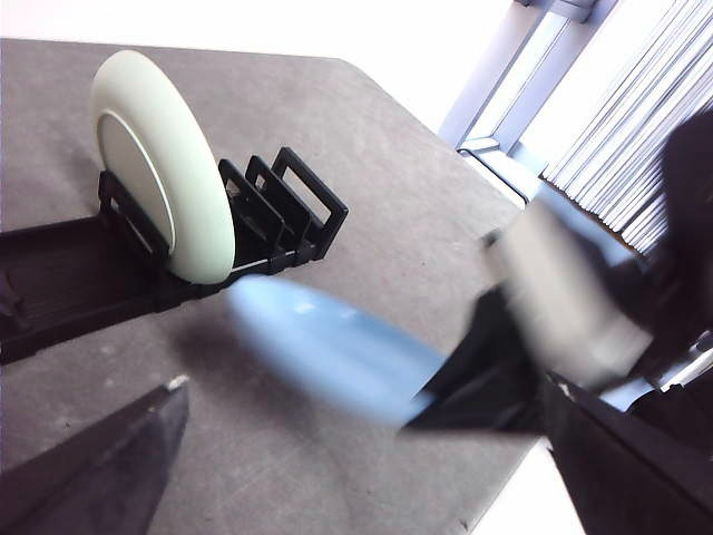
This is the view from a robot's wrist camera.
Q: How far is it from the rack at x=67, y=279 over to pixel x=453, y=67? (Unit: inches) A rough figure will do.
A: About 57 inches.
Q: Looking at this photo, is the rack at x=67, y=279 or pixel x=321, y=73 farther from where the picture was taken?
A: Pixel x=321, y=73.
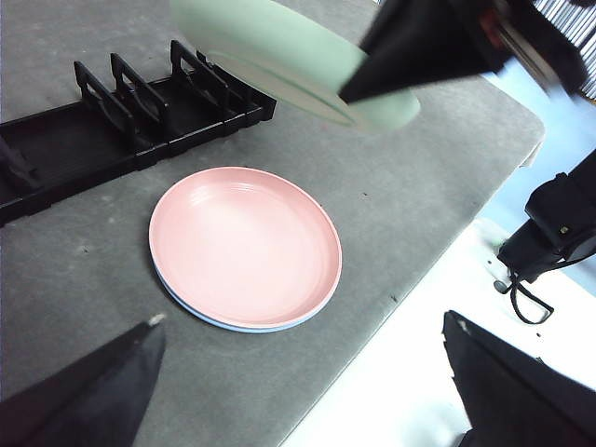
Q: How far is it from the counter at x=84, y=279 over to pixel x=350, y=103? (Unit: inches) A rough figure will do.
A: About 12 inches.
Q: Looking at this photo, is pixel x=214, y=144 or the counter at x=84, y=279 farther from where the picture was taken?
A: Pixel x=214, y=144.
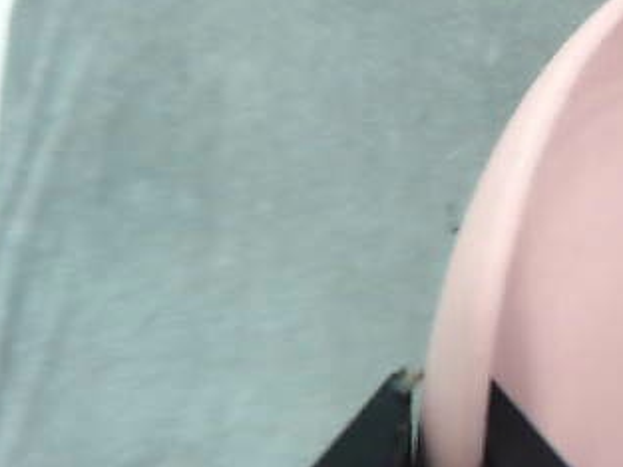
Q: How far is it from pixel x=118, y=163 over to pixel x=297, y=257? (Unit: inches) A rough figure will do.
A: About 7 inches.
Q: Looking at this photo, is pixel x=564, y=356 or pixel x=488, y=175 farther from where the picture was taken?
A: Pixel x=564, y=356.
